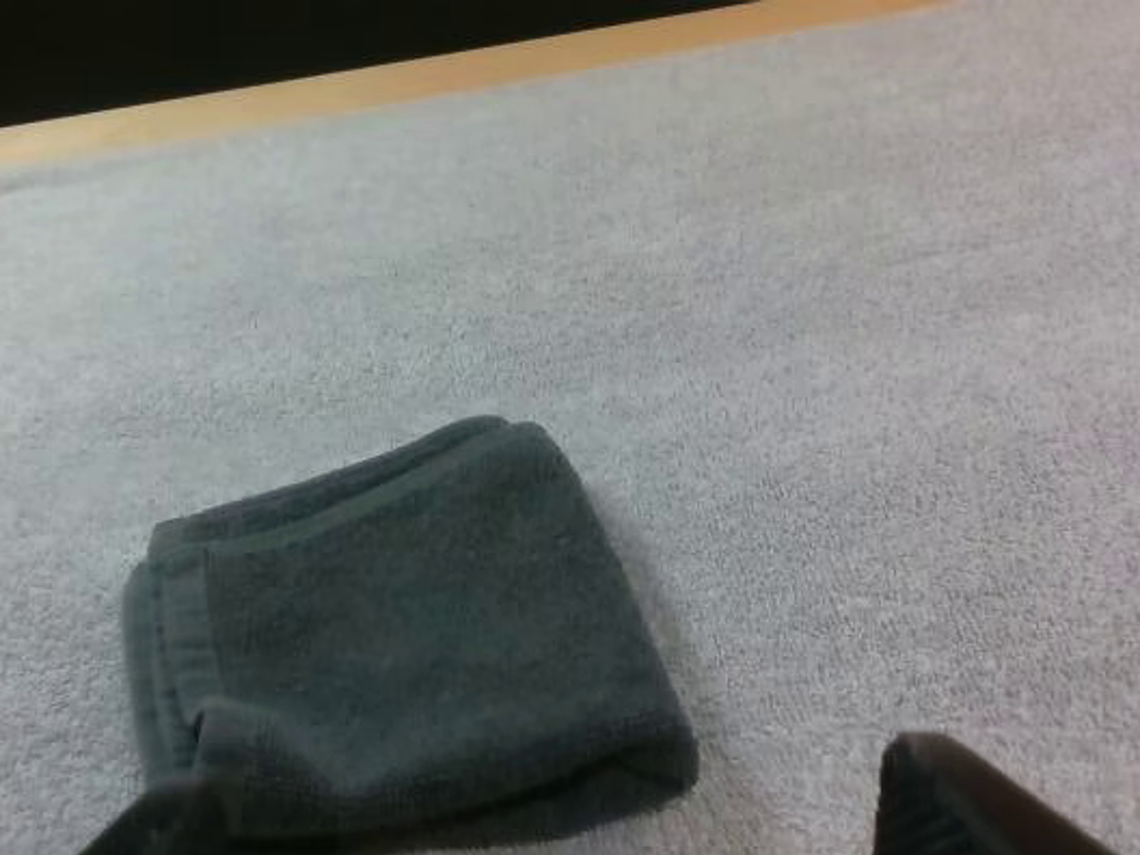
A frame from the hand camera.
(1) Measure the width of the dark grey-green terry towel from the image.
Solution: Approx. 0.15 m.
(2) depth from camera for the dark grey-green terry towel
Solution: Approx. 0.37 m.
